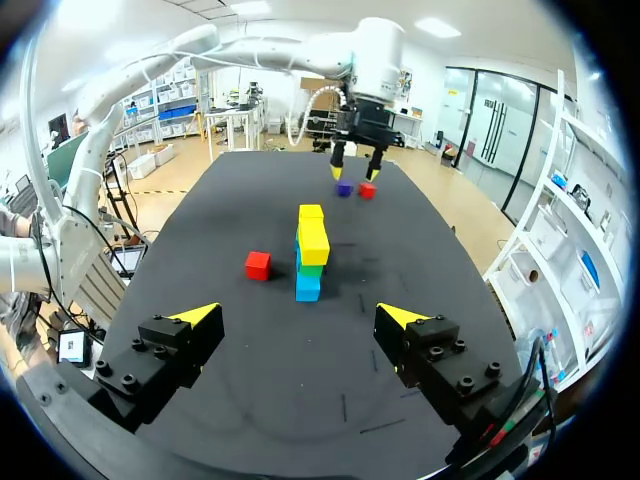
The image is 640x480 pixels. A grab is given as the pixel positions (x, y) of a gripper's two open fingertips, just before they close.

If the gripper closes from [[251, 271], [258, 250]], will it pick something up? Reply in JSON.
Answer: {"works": false, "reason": "finger_hits_object"}

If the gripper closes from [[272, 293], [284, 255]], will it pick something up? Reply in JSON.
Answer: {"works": false, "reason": "misses"}

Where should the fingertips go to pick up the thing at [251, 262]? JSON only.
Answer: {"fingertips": [[242, 267], [276, 272]]}

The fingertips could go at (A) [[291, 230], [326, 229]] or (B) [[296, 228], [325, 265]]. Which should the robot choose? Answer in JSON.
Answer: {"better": "A", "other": "finger_hits_object"}

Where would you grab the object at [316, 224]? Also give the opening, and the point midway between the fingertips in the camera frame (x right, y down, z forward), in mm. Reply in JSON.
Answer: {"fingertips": [[282, 246], [337, 241]], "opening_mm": 79, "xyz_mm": [6, 15, 290]}

